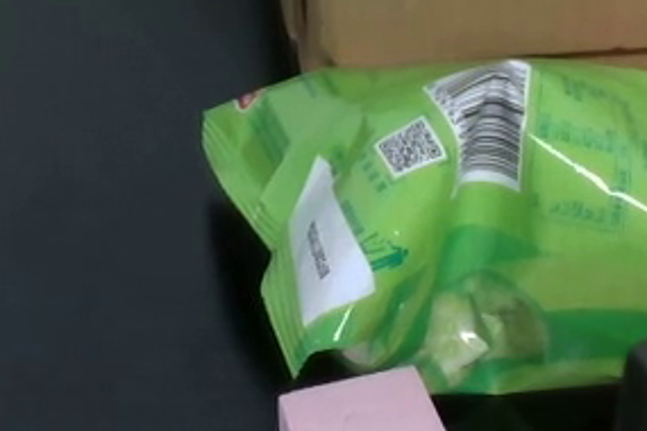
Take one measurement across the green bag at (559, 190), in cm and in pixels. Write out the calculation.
Physical size ≈ 8.3 cm
Edges: (552, 62), (571, 385)
Apparent size = √((571 - 552)² + (385 - 62)²) = 324 px
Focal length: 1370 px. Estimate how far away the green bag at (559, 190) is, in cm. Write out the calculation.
Depth = focal length × physical size / apparent size = 1370 × 8.3 / 324 = 35.1 cm
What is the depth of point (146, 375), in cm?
36.6
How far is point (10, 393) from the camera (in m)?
0.364
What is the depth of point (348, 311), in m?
0.322
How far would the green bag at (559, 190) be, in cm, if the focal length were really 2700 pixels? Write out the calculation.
Depth = focal length × physical size / apparent size = 2700 × 8.3 / 324 = 69.2 cm
